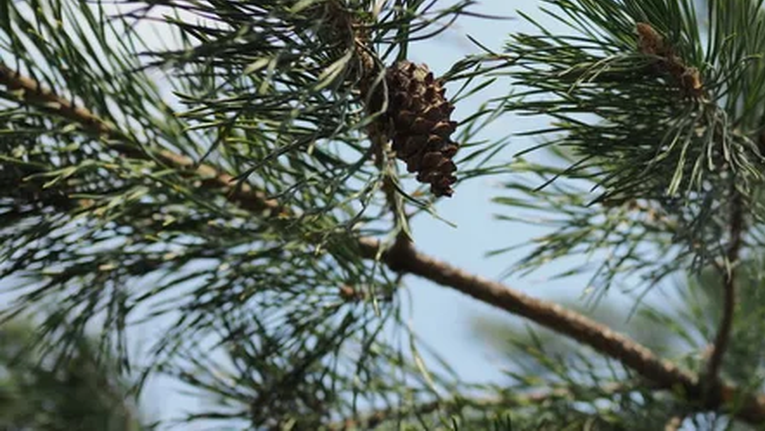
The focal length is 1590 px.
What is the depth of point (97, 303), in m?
0.524
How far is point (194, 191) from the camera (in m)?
0.506
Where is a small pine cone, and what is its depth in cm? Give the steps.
Location: (423, 125)
Opposite edges: (404, 61), (442, 194)
Span in pixels = sqrt((442 - 404)**2 + (194 - 61)**2) = 138 px
Actual span ~ 3.9 cm
Distance from the camera = focal length * actual span / span in pixels = 1590 * 3.9 / 138 = 44.9 cm
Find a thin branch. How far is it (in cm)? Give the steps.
Location: (727, 295)
Opposite edges: (715, 383), (738, 191)
Span in pixels = sqrt((738 - 715)**2 + (383 - 191)**2) = 193 px
Actual span ~ 6.8 cm
Distance from the camera = focal length * actual span / span in pixels = 1590 * 6.8 / 193 = 56.0 cm
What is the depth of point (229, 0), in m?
0.441
